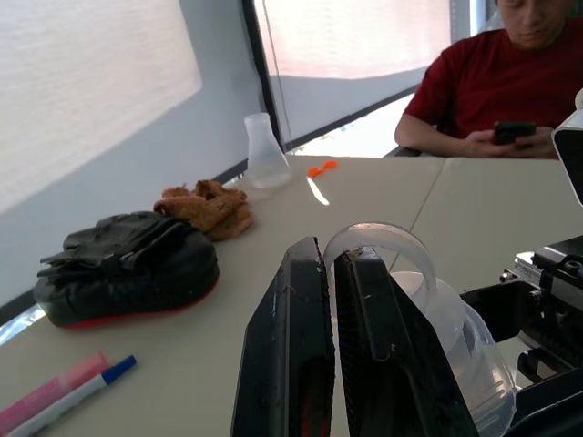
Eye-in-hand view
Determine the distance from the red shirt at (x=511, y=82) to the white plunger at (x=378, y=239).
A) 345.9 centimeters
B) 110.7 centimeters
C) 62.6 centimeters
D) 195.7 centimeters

B)

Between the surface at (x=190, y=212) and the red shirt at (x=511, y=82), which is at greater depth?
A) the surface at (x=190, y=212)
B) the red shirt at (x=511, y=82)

B)

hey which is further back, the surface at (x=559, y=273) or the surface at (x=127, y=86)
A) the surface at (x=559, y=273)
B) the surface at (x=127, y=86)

B)

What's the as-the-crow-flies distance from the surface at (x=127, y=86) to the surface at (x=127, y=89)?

0.7 centimeters.

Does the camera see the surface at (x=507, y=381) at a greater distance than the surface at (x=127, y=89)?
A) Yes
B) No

B)

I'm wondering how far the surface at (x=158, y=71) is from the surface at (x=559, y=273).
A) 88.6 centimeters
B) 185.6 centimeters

A)

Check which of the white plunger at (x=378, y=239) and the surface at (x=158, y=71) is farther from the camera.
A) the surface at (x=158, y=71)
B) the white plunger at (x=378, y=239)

A)

